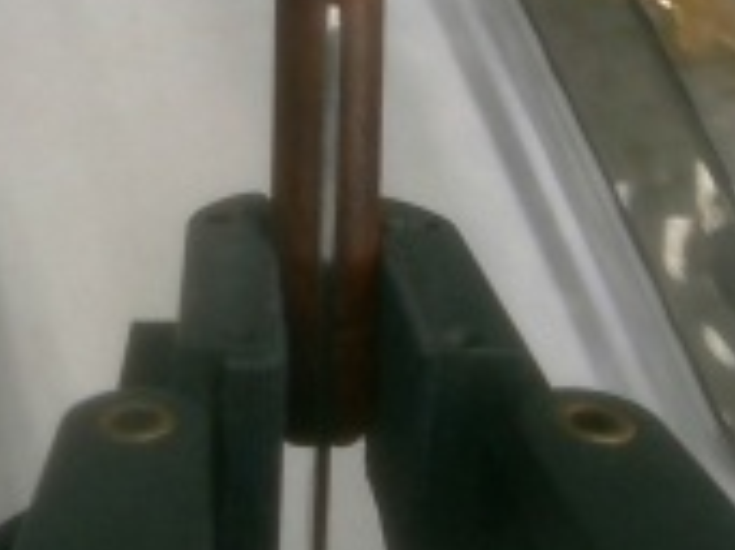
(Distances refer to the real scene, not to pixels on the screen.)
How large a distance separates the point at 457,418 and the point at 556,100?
0.170 meters

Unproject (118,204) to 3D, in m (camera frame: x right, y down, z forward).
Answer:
(-0.047, -0.013, 0.173)

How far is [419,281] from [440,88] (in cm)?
13.9

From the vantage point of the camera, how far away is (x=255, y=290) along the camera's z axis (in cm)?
8.5

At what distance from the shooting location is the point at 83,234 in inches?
6.61

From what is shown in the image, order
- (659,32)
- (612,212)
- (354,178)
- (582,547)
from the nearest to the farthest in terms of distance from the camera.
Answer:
(582,547), (354,178), (659,32), (612,212)

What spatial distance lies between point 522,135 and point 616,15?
0.109 feet

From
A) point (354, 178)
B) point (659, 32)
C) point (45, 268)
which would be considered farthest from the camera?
point (659, 32)

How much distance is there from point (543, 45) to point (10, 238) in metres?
0.138

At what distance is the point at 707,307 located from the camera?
8.31 inches

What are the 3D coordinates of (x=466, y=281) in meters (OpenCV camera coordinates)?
(0.009, 0.000, 0.087)

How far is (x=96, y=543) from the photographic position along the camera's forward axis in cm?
5.6

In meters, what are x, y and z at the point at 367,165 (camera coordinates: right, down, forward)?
(0.000, -0.011, 0.090)

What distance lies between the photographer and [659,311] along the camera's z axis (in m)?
0.223

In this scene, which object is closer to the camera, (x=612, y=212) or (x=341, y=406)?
(x=341, y=406)

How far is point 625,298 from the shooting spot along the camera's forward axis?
0.723ft

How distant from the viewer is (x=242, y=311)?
0.080 meters

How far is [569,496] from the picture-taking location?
0.064 metres

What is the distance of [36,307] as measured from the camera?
0.522 ft

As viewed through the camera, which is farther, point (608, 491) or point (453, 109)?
point (453, 109)

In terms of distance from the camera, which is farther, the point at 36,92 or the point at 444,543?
the point at 36,92

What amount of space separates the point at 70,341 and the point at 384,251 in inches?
3.43
